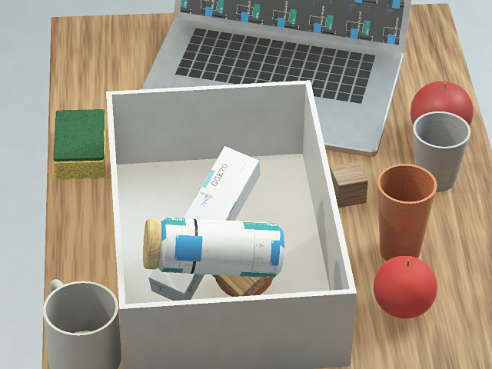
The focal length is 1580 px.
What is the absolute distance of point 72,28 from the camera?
7.516 feet

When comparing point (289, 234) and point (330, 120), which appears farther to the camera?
point (330, 120)

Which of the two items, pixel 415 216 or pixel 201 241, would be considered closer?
pixel 201 241

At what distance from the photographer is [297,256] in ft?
6.36

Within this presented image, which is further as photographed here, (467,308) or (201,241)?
(467,308)

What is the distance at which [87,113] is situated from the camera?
6.849 feet

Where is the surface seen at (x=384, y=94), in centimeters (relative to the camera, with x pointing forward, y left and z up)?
(216.5, -19.1, 12.4)

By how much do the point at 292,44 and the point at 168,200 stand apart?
360 mm

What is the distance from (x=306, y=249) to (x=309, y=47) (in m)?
0.40

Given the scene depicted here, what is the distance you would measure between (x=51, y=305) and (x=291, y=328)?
0.27m

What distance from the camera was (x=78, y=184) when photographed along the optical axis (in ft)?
6.68

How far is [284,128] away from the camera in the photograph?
205.1 cm

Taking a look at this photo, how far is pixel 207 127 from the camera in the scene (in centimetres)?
203.6

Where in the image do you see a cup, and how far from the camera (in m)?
(440,145), 2.050 m

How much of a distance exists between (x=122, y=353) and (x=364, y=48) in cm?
69.0

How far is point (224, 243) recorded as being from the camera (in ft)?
5.75

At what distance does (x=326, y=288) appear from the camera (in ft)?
6.23

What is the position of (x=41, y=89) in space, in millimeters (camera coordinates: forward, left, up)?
(3563, 462, 215)
